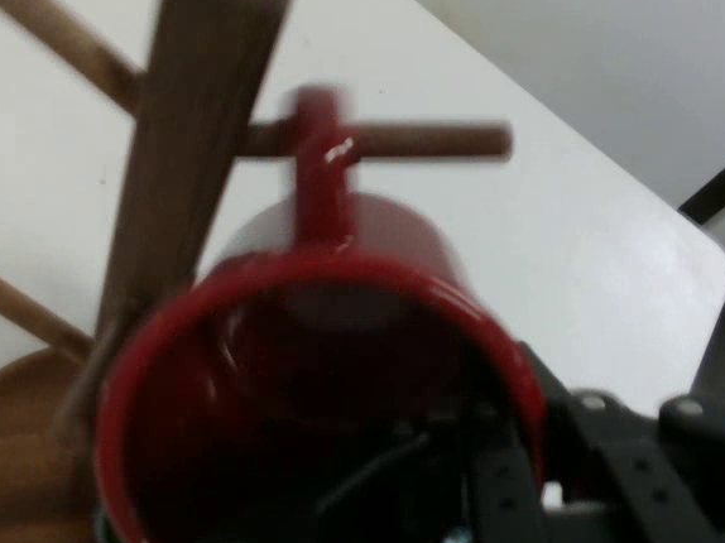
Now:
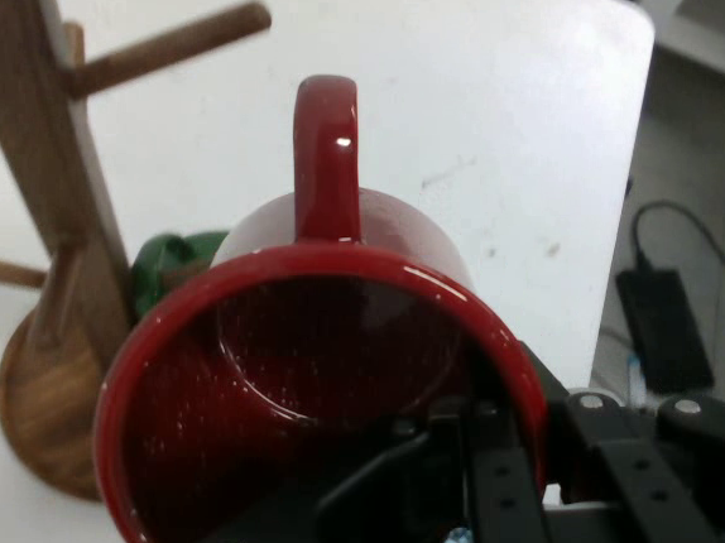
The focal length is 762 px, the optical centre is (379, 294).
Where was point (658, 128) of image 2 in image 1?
hidden
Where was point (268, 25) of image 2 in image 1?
[511, 155]
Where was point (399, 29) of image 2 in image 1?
[492, 190]
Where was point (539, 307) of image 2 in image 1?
hidden
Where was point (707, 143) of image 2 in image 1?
[714, 392]
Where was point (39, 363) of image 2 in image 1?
[9, 416]
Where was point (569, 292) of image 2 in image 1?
hidden
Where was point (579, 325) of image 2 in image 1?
out of view
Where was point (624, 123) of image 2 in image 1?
[688, 358]
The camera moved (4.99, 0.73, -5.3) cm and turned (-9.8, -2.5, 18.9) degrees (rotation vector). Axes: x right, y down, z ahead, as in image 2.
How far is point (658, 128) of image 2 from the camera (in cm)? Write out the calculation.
In image 1: hidden, so can't triangulate
Depth ≈ 141.1 cm
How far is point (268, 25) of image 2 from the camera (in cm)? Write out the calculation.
In image 1: (511, 155)
Lens distortion: small
Without the rotation = (511, 155) rotated by (9.8, 2.5, -18.9) degrees = (475, -29)
Shift in x = 475 - 268 = 207 px
Pixels from centre = 475 - 379 = 96 px
Depth = (focal length × move right - pixels from centre × move ahead) / shift = (762 × 4.99 - 96 × (-5.3)) / 207 = (3802.38 - (-508.8)) / 207 = 4311.18 / 207 = 20.8 cm
